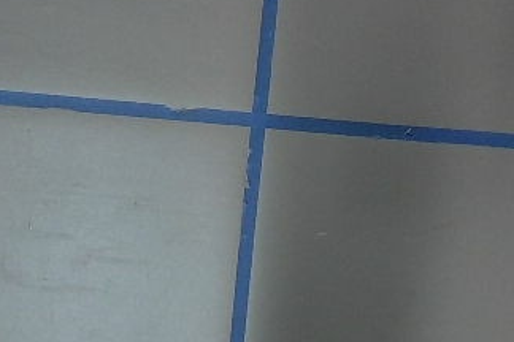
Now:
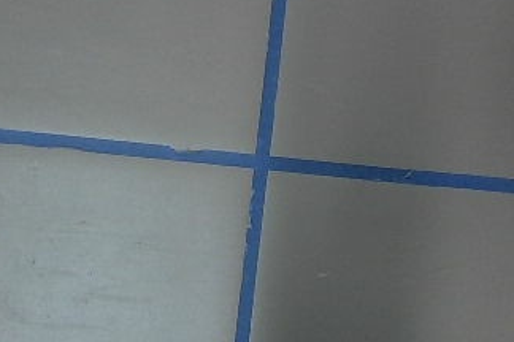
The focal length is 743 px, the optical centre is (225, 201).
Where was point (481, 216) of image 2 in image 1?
[482, 172]
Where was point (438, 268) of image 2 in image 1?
[439, 226]
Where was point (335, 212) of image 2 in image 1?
[334, 171]
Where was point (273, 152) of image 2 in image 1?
[270, 110]
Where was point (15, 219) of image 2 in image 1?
[9, 181]
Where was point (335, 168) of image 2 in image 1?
[334, 126]
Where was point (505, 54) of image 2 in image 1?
[507, 6]
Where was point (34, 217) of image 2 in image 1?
[29, 179]
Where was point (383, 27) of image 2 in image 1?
out of view
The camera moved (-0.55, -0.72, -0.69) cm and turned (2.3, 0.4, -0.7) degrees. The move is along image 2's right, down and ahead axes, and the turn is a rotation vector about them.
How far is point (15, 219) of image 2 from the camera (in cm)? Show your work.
Same point in image 1: (9, 181)
Lens distortion: small
With the camera's turn undone = (9, 181) rotated by (-2.3, -0.4, 0.7) degrees = (4, 208)
Parallax in x = 4 − 15 = -11 px
Pixels from centre = 4 − 225 = -221 px
Depth = (focal length × move right − pixels from centre × move ahead) ÷ parallax = (743 × (-0.55) − (-221) × (-0.69)) ÷ (-11) = (-408.65 − 152.49) ÷ (-11) = -561.14 ÷ (-11) = 51.0 cm
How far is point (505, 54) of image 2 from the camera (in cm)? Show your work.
Same point in image 1: (507, 6)
Lens distortion: small
With the camera's turn undone = (507, 6) rotated by (-2.3, -0.4, 0.7) degrees = (501, 41)
Parallax in y = 41 − 54 = -13 px
Pixels from centre = 41 − 201 = -160 px
Depth = (focal length × move down − pixels from centre × move ahead) ÷ parallax = (743 × (-0.72) − (-160) × (-0.69)) ÷ (-13) = (-534.96 − 110.4) ÷ (-13) = -645.36 ÷ (-13) = 49.6 cm
